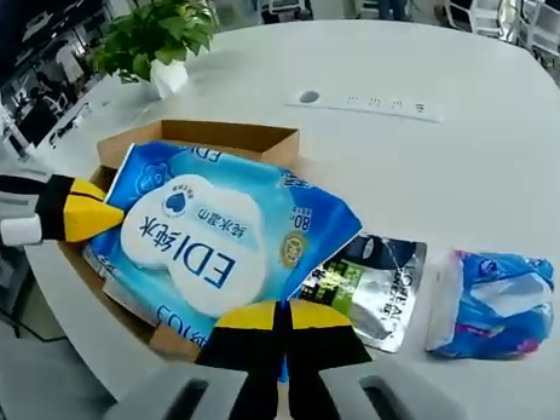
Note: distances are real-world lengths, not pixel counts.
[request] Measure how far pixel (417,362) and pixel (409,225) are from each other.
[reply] About 0.155 m.
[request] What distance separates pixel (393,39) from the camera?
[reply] About 0.560 m.
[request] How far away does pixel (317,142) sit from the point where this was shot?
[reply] About 0.382 m.
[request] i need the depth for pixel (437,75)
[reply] About 0.418 m.
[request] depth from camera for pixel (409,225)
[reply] About 0.269 m.
